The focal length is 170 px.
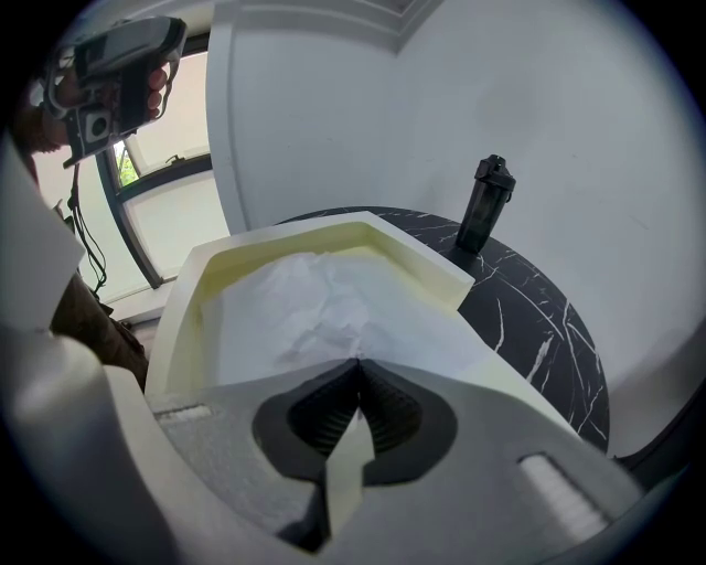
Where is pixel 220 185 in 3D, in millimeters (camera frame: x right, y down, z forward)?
(-702, -486, 665)

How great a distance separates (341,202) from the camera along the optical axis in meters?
0.991

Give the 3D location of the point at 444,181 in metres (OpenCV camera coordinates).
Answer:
(0.400, -0.435, 0.631)

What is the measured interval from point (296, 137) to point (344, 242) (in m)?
0.861

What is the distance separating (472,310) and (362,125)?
1.069m

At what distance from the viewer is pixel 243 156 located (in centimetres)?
65.3

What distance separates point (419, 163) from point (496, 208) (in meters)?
0.616

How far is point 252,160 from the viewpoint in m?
0.685

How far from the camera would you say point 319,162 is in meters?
0.815

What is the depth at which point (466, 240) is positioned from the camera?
1.173 feet

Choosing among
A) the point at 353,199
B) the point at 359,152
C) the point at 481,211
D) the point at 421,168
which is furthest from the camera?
the point at 353,199

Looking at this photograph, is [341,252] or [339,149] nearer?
[341,252]

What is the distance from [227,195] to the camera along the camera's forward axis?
2.328 feet

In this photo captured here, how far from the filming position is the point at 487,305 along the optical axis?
232 millimetres

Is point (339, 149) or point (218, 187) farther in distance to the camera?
point (339, 149)

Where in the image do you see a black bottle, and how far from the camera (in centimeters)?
(485, 204), 28.4 centimeters

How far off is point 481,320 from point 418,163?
836 millimetres

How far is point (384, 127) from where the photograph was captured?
0.779 metres
